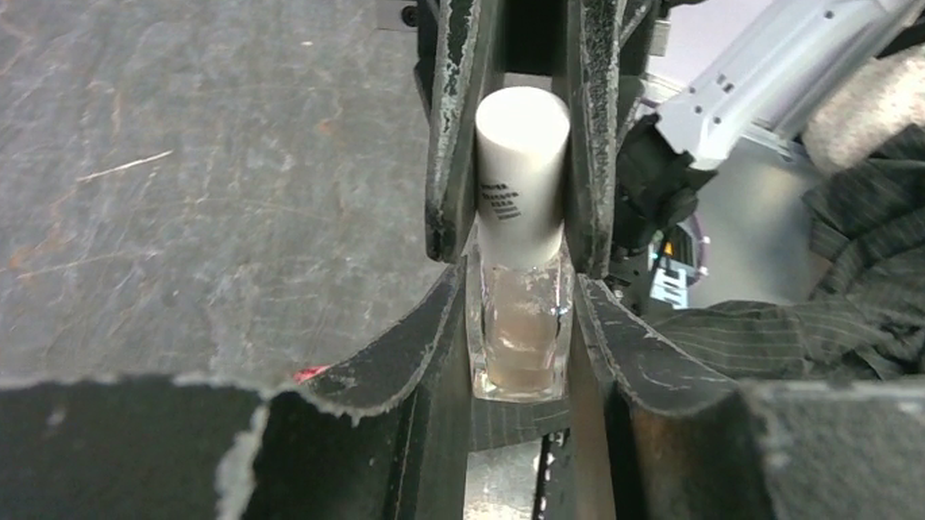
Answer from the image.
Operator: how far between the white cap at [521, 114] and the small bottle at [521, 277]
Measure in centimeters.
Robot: 3.2
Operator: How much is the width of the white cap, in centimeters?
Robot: 1.3
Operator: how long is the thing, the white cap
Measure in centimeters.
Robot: 3.3
